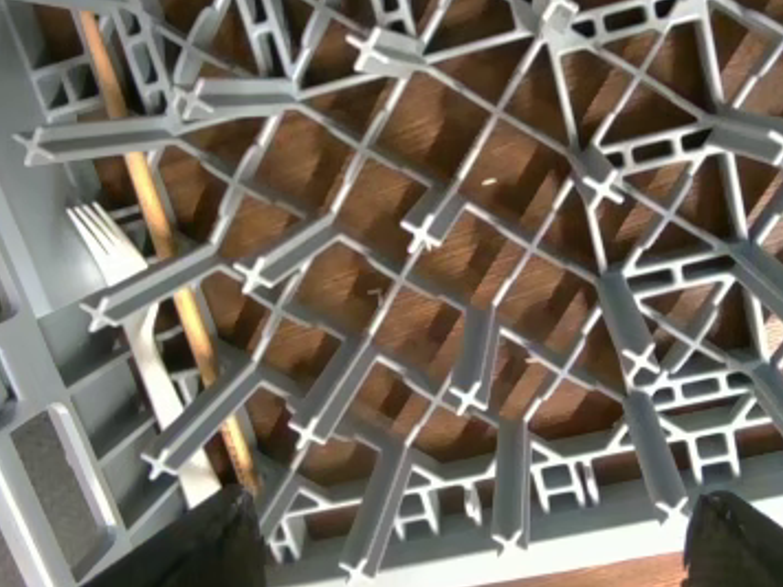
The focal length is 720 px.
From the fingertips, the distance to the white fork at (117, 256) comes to twenty-four centimetres.
